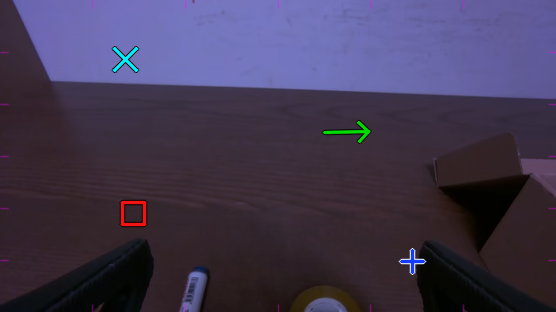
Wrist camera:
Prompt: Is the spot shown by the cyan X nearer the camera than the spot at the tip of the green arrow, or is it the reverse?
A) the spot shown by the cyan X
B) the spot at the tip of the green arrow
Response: B

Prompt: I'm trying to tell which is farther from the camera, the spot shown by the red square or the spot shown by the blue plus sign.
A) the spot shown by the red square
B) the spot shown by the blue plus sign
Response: A

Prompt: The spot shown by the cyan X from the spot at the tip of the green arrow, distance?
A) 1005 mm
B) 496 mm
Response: B

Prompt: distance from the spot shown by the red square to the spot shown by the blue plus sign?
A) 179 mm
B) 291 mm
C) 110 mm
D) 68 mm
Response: B

